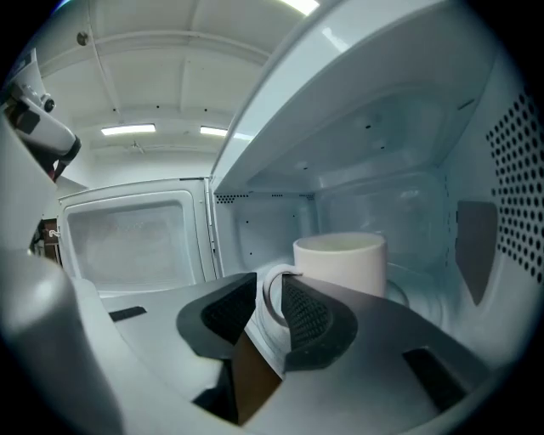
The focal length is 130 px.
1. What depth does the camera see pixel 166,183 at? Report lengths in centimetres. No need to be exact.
16
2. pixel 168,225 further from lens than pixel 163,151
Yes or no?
No
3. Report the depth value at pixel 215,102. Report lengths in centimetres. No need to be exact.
209
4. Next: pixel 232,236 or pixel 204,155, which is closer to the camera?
pixel 232,236
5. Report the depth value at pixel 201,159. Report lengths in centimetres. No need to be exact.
344
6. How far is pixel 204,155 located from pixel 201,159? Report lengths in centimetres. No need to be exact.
16
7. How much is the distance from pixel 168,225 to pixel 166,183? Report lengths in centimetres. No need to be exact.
7
